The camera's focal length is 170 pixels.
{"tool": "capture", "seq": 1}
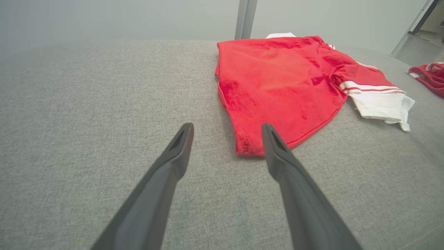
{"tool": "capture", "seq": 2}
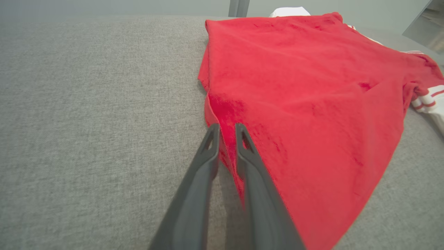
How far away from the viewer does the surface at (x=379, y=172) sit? 12.9 cm
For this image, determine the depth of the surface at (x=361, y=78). 19.8 cm
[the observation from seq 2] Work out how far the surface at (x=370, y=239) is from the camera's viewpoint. 10.4 cm
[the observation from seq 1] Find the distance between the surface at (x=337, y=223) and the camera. 5.4 cm
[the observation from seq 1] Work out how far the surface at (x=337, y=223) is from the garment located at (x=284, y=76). 25.2 cm
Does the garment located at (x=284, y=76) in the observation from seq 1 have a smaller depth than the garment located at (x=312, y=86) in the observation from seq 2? No
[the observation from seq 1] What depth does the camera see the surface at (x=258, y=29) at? 73.6 cm
